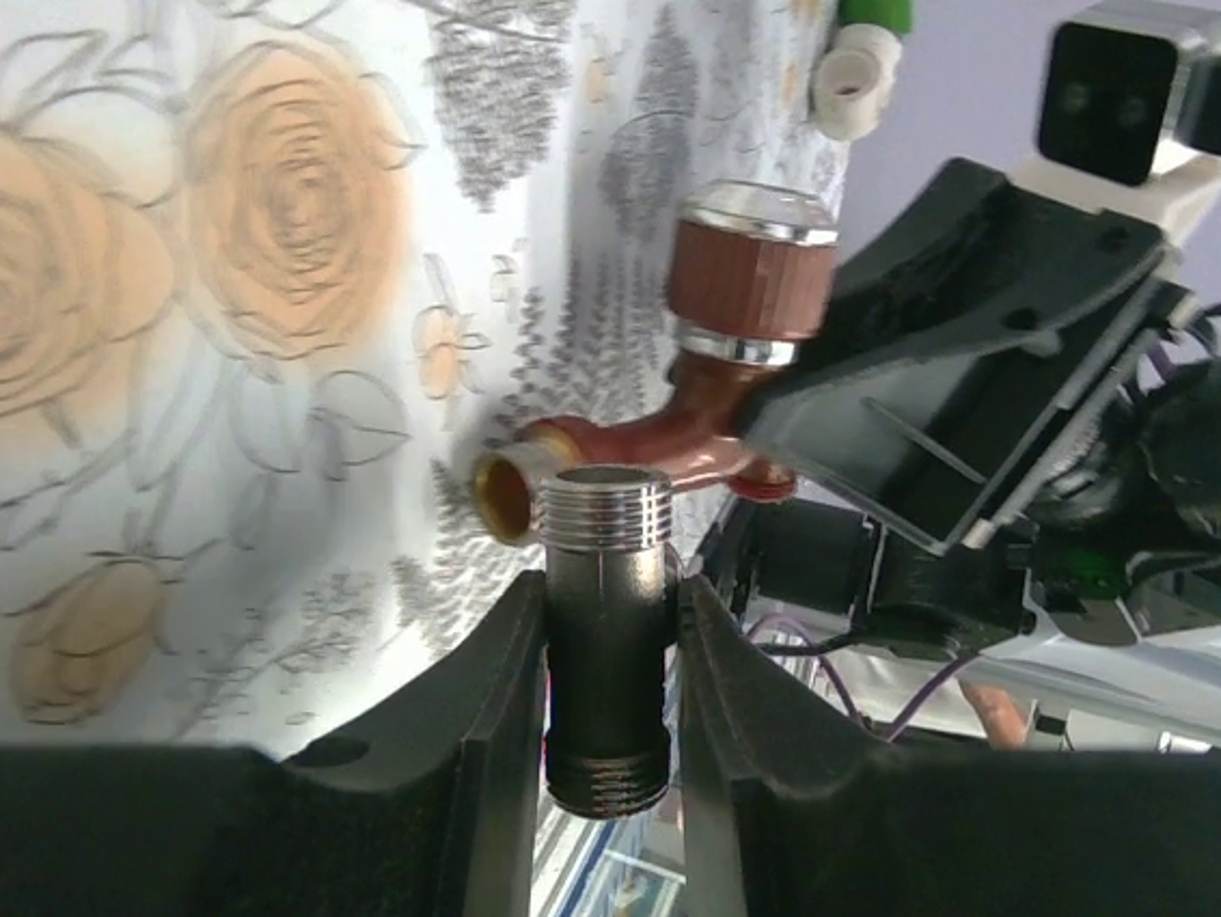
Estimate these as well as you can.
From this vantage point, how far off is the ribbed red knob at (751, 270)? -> 0.177 meters
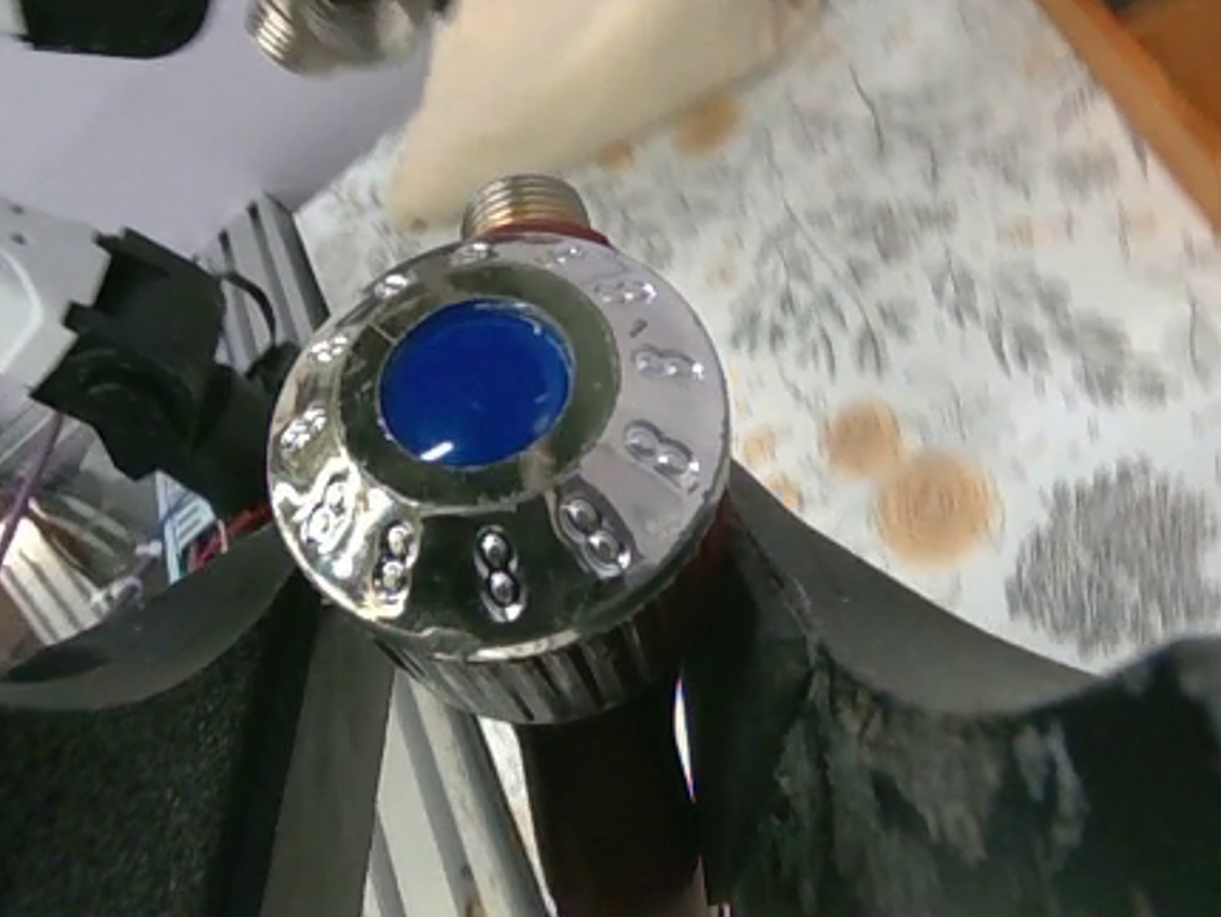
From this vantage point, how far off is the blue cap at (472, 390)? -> 0.088 meters
